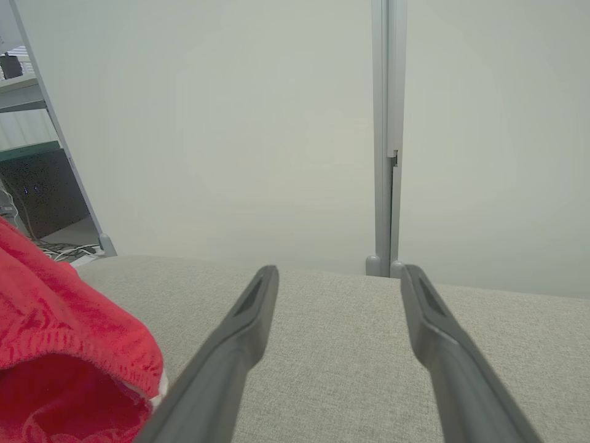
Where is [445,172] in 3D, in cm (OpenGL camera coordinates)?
(30.8, 10.2, -60.0)

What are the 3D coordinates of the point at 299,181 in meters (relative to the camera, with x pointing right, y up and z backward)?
(0.012, 0.099, -0.768)

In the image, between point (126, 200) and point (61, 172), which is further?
point (61, 172)

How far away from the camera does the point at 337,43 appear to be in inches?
24.42

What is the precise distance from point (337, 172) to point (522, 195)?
0.392 m

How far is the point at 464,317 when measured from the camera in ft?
1.066

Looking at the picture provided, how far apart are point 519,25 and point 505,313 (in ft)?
1.551

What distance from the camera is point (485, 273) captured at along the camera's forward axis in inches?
25.00

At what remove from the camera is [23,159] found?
78.15 inches

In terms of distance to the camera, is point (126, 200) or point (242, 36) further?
point (126, 200)

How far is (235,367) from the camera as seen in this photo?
7.1 centimetres

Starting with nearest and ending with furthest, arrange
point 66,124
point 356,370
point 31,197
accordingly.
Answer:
1. point 356,370
2. point 66,124
3. point 31,197

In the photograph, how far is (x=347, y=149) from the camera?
0.689m

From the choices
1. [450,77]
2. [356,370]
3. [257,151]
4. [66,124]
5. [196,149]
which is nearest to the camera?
[356,370]

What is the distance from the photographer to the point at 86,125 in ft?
3.254

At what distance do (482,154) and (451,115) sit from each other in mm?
97

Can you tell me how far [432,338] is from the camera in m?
0.073

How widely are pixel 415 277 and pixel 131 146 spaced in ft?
3.365

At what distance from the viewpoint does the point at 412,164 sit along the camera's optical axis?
0.625 metres

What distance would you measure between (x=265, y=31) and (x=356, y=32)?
0.638 feet

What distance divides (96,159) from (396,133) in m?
0.920

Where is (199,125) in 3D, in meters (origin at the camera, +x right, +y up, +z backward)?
(-0.240, 0.243, -0.829)

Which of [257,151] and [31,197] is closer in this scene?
[257,151]
